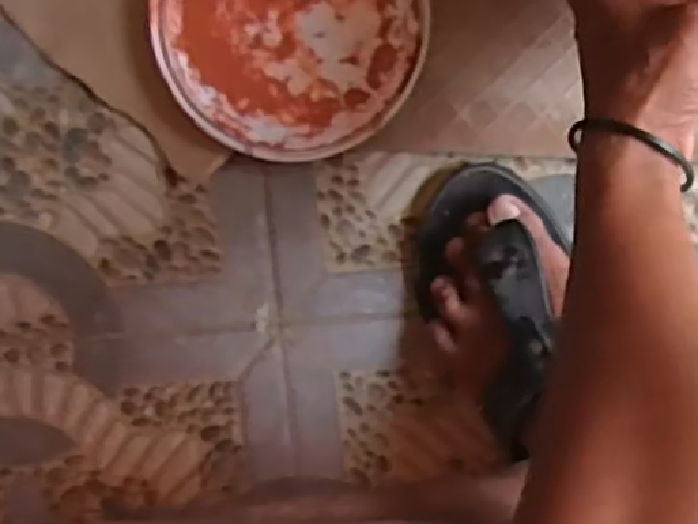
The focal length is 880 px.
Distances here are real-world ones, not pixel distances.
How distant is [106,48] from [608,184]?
364 millimetres

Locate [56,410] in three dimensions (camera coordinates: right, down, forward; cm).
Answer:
(-20.4, 10.5, 65.1)

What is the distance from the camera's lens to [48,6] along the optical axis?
614 mm

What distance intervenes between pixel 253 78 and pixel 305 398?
0.220 m

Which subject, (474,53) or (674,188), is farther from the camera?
(474,53)

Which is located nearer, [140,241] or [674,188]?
[674,188]

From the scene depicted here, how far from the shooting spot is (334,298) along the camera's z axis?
0.614 metres

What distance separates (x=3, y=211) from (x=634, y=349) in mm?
470

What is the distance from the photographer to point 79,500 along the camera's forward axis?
2.159ft

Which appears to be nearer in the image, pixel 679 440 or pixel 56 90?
pixel 679 440

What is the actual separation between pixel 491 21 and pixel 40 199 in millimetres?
330

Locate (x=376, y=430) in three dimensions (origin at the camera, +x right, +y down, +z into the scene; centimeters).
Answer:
(2.0, 11.9, 61.9)

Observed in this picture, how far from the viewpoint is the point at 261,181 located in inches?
24.38

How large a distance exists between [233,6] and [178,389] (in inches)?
10.34

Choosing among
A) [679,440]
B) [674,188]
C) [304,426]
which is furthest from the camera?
[304,426]

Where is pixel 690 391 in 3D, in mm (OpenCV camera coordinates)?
(128, 48, 316)

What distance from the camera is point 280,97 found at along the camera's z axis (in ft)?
1.933

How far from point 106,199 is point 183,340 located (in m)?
0.110

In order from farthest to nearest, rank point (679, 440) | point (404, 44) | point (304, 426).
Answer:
1. point (304, 426)
2. point (404, 44)
3. point (679, 440)

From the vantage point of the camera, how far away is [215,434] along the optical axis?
0.638 meters

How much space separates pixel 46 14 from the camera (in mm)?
617

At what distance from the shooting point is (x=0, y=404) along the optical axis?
65.7 cm

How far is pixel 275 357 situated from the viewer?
2.050 ft
